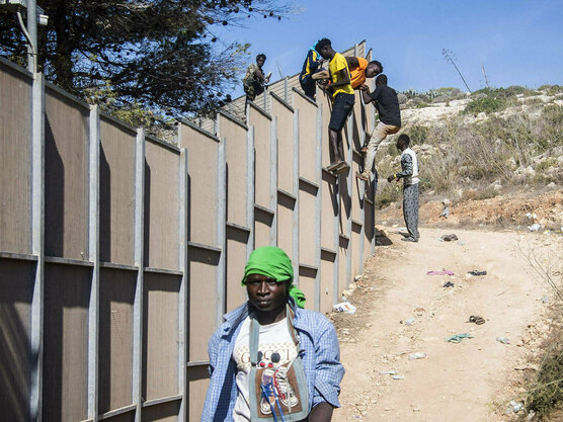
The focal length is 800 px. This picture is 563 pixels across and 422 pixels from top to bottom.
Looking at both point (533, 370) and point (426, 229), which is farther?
point (426, 229)

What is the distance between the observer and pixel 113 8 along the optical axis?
12.9 m

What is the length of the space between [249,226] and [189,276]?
1.40 metres

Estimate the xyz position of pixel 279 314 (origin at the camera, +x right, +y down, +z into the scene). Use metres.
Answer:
(-0.01, 0.53, 4.11)

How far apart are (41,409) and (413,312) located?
6830mm

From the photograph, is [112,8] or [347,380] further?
[112,8]

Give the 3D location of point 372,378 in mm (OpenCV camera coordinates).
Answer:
(1006, 1867, 8873)

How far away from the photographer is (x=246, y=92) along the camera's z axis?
14465 millimetres

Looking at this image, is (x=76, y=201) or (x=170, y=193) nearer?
(x=76, y=201)

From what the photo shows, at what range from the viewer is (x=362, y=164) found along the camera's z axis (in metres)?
13.0

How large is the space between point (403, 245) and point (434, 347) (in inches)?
172

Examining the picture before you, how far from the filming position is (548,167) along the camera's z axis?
19772 millimetres

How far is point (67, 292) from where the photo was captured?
530cm

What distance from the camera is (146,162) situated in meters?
6.59

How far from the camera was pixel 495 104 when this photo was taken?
34.0 m

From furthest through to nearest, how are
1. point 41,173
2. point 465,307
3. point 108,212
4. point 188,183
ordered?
point 465,307, point 188,183, point 108,212, point 41,173

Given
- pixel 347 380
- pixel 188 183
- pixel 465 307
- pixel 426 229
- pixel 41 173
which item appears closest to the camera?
pixel 41 173

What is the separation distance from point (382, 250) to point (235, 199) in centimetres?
558

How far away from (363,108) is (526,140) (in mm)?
12103

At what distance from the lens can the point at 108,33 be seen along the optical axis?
1316 cm

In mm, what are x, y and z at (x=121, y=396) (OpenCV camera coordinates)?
(-1237, 1428, 6106)

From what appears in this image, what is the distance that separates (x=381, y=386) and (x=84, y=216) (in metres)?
4.37

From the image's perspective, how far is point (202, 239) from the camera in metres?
7.49
